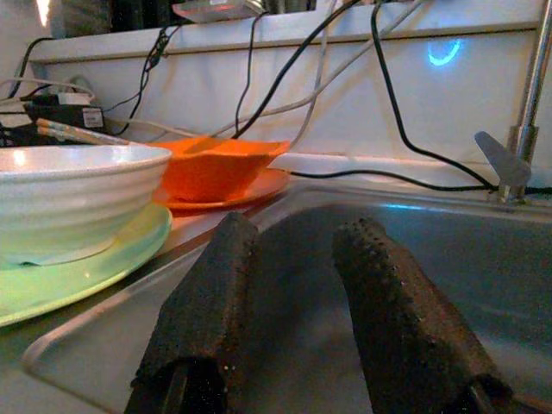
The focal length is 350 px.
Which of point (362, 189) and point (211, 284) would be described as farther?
point (362, 189)

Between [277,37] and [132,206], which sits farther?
[277,37]

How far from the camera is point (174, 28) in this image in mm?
569

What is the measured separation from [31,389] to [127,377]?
0.034 metres

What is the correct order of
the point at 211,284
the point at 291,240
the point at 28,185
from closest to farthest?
1. the point at 211,284
2. the point at 28,185
3. the point at 291,240

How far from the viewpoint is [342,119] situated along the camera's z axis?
51.1 centimetres

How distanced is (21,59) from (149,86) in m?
0.326

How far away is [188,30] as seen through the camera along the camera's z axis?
0.564 meters

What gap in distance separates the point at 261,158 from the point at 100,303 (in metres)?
0.217

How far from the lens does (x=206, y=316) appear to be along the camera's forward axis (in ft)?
0.205

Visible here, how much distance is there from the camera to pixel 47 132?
32.1 cm

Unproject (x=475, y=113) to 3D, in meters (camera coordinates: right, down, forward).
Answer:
(0.256, -0.115, 0.443)

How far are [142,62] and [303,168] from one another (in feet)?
1.199

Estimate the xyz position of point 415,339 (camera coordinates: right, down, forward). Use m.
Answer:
(0.025, 0.024, 0.062)

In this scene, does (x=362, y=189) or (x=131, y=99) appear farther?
(x=131, y=99)

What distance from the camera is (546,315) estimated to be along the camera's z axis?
379 mm

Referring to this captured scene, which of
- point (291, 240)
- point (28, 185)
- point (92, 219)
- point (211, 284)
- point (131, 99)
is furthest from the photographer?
point (131, 99)

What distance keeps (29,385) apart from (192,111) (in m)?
0.529

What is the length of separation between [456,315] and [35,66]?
0.935m

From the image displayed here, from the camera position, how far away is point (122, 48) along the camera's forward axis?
0.629 metres

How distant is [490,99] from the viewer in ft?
1.418

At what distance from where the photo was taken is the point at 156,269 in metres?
0.234

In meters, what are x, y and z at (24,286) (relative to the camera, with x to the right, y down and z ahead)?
(-0.146, 0.049, 0.201)
